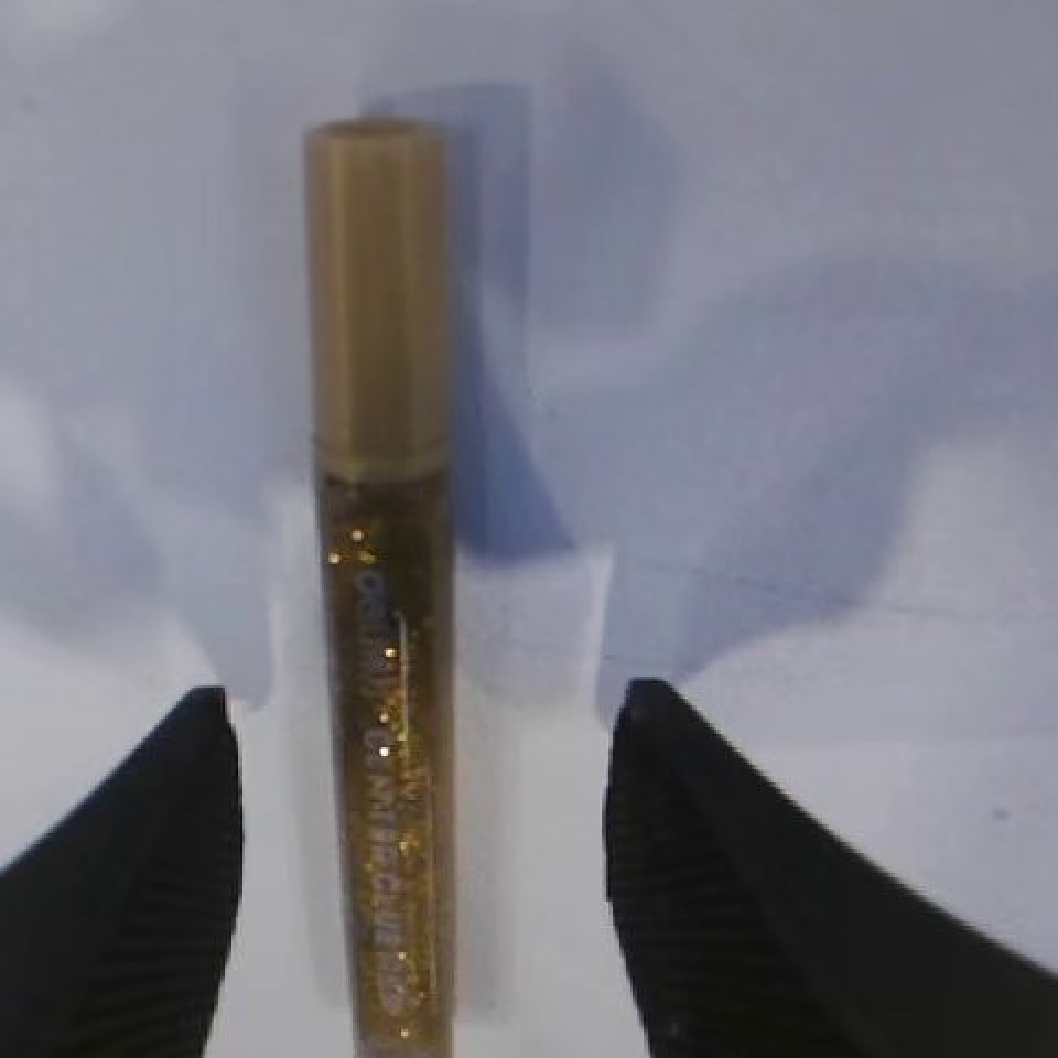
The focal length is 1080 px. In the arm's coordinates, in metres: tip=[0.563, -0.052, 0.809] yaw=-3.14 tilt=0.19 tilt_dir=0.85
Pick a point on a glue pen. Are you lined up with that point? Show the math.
Glue pen: at (384, 640)
Where the gripper would land: (417, 713)
Gap right in the image ≈ -0.004 m
Gap up in the image ≈ 0.011 m
Image right, in the arm's axes = (cos(yaw), sin(yaw)) = (cos(-3.14), sin(-3.14)) = (-1.000, -0.002)
Image up, in the arm's axes = (-sin(yaw), cos(yaw)) = (0.002, -1.000)
Move = gap right × image right + gap up × image up = -0.004 × (-1.000, -0.002) + 0.011 × (0.002, -1.000) = (0.004, -0.011) m
Target = tip + move = (0.563, -0.052) + (0.004, -0.011) = (0.567, -0.063) m
Distance to move = √(0.004² + (-0.011)²) = 0.012 m
Lined up (within 0.02 m)? 0.012 < 0.02, so yes
